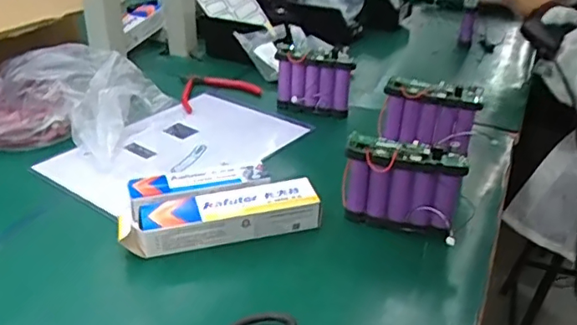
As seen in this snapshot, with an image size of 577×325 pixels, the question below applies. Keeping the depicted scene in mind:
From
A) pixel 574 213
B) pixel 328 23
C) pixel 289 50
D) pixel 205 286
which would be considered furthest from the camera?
pixel 328 23

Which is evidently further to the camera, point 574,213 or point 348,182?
point 574,213

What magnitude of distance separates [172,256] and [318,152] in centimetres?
31.1

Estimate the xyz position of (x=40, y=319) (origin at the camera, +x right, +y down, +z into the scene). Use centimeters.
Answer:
(-20.3, 12.9, 46.2)

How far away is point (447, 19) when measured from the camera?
121.8cm

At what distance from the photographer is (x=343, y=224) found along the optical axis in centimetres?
58.7

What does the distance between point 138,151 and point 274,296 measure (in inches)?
12.82

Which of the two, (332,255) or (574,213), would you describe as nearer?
(332,255)

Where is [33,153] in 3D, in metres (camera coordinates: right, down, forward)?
(-0.321, -0.011, 0.709)

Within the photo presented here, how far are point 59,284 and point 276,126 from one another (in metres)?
0.39

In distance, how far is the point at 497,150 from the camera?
2.350 feet

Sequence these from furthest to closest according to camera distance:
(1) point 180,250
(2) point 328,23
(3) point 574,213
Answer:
(2) point 328,23 → (3) point 574,213 → (1) point 180,250

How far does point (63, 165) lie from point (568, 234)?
33.37 inches

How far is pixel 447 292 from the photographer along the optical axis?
526 millimetres

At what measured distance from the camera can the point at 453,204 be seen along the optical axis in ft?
1.80

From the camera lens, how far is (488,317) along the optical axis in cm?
162.8

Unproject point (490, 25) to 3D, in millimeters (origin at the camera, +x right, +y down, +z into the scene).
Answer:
(390, -264, 1088)

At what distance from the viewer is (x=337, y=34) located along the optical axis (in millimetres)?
1178

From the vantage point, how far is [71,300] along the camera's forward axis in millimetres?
481

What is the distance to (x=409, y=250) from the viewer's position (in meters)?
0.56

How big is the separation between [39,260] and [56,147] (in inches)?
8.47

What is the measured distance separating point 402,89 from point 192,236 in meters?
0.32

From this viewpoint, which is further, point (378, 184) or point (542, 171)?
point (542, 171)
